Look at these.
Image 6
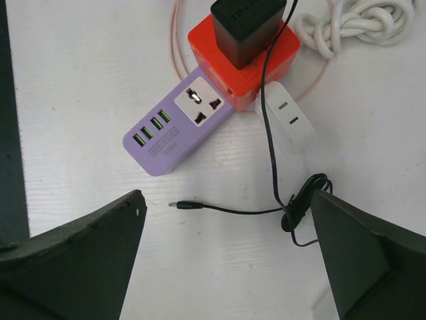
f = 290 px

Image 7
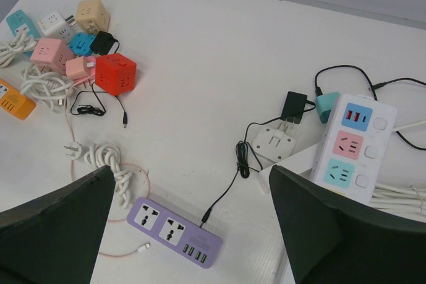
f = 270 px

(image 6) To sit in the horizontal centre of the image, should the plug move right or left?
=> left
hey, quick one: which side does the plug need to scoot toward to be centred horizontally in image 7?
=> right
